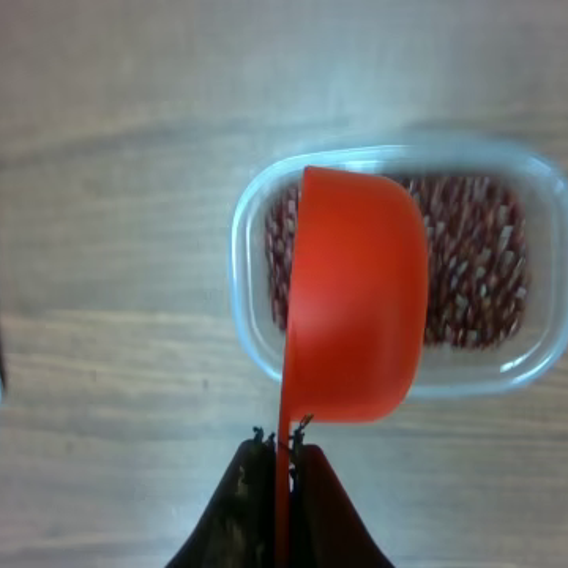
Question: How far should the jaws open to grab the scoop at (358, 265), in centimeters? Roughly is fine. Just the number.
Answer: 3

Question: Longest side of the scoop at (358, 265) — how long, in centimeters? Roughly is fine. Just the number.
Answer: 5

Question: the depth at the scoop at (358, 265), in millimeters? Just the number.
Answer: 101

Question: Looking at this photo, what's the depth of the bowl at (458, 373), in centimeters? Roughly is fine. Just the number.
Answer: 25

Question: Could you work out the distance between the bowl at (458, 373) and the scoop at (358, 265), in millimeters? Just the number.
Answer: 171

